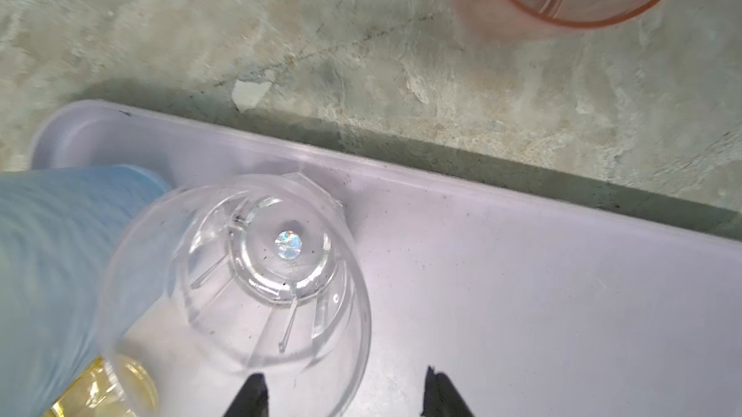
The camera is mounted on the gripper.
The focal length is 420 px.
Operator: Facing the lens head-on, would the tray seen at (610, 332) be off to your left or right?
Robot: Left
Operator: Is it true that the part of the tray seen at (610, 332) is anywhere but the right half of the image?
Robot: No
